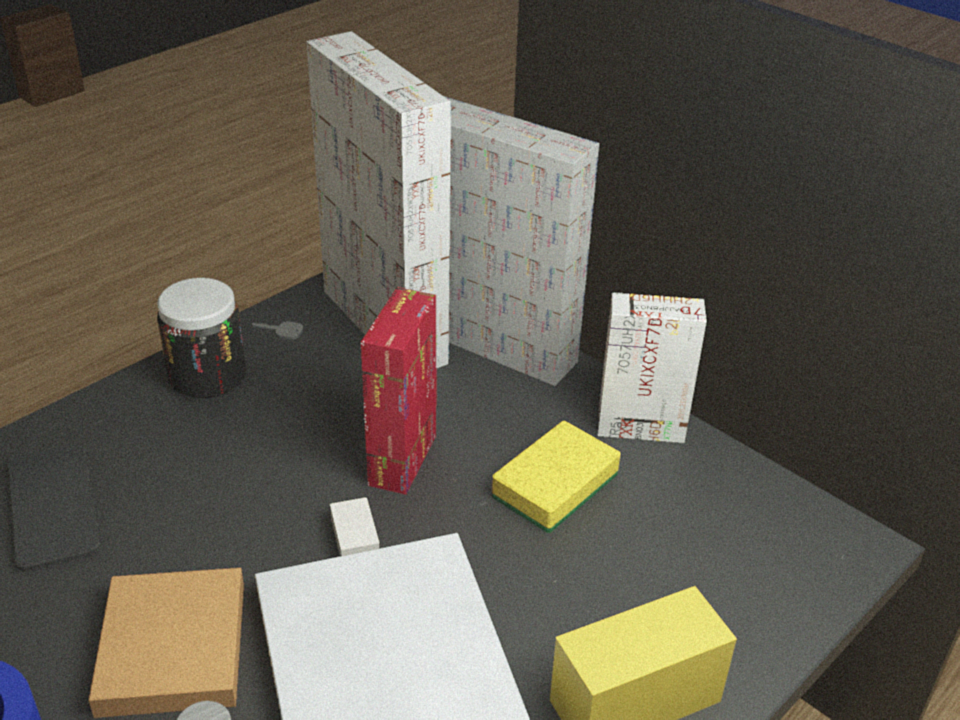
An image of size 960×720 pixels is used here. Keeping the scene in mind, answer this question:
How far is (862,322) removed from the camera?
1.294m

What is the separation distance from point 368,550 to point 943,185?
681mm

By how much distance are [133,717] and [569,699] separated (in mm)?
342

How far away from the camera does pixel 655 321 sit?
42.38 inches

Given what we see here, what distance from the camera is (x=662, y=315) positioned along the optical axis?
3.529 feet

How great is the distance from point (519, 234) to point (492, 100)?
2158 millimetres

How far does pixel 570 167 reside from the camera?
107.2 centimetres

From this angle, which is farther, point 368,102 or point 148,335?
point 148,335

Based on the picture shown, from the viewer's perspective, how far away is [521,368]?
49.11 inches

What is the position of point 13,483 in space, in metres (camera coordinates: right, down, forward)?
(-0.445, 0.118, 1.084)

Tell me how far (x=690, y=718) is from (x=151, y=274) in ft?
6.129

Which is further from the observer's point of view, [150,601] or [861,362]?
[861,362]

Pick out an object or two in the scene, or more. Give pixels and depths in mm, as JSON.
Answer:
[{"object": "jar", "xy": [201, 337], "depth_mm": 1149}, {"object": "block", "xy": [353, 527], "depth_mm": 1031}]

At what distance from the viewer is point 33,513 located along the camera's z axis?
1053mm

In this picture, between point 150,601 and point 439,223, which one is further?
point 439,223

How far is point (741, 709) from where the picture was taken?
91.3cm

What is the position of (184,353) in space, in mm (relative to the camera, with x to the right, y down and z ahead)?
(-302, -7, 1160)

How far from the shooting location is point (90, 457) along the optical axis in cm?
112.7
